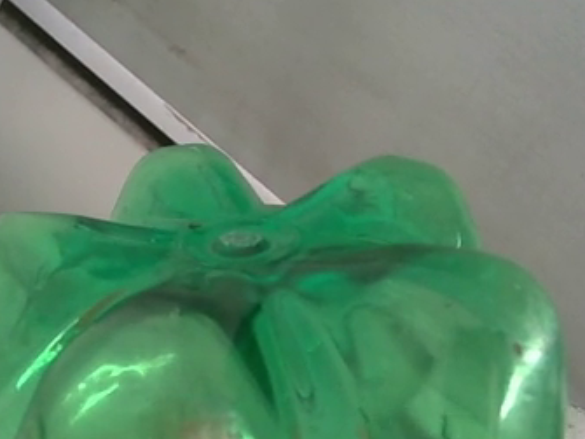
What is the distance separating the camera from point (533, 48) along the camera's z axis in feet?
2.159

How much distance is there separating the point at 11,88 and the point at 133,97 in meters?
0.176

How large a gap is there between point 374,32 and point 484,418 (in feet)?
2.175

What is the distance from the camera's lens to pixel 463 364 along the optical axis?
0.064m

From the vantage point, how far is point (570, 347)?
71.3 centimetres

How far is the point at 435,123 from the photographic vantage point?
0.696m

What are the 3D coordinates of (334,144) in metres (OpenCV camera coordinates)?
(0.042, -0.077, 0.726)

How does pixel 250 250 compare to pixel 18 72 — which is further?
pixel 18 72

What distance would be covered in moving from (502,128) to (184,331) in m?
0.660

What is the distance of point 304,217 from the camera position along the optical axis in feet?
0.282

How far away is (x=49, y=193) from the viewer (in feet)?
2.771

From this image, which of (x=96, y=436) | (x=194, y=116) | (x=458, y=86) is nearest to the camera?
(x=96, y=436)

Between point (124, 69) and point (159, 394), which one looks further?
point (124, 69)

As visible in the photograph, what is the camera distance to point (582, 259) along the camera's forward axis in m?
0.688

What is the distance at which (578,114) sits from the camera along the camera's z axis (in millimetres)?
661

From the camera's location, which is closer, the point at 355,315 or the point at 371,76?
the point at 355,315

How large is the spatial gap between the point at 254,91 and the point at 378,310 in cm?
68.6

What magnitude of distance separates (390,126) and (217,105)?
0.187 meters

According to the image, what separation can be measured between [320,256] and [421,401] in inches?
0.81

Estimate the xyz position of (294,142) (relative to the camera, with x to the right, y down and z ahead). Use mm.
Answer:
(1, -80, 738)

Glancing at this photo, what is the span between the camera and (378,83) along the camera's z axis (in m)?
0.701

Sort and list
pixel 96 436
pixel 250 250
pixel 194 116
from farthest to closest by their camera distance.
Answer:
pixel 194 116
pixel 250 250
pixel 96 436

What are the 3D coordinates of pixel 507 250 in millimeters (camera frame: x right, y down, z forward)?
(214, 32, 705)
